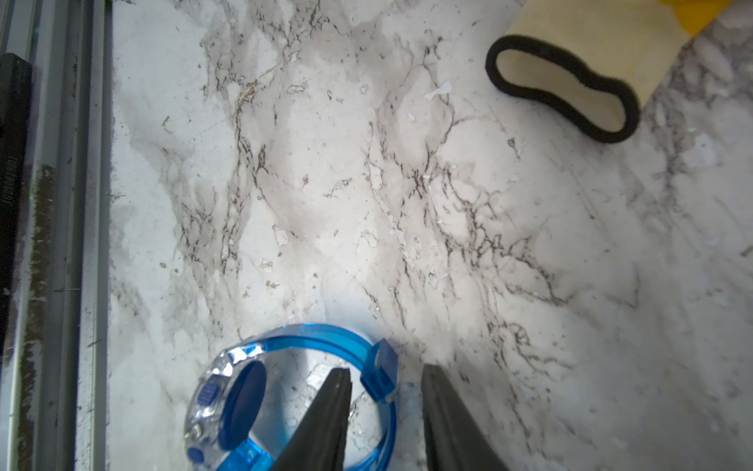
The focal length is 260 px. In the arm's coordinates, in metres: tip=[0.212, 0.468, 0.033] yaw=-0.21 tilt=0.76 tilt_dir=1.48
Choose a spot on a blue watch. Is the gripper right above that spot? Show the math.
Blue watch: at (228, 396)
Going straight down, the gripper lands at: (379, 384)
Offset right in the image ≈ -0.053 m
Offset up in the image ≈ -0.004 m
Image right, in the arm's axes = (cos(yaw), sin(yaw)) = (cos(-0.21), sin(-0.21)) = (0.978, -0.208)
Image up, in the arm's axes = (-sin(yaw), cos(yaw)) = (0.208, 0.978)
Move = offset right × image right + offset up × image up = -0.053 × (0.978, -0.208) + (-0.004) × (0.208, 0.978) = (-0.053, 0.007) m
Target = tip + move = (0.212, 0.468) + (-0.053, 0.007) = (0.159, 0.475) m
Distance to move = √((-0.053)² + 0.007²) = 0.053 m
Lined up (within 0.02 m)? 0.053 ≥ 0.02, so no
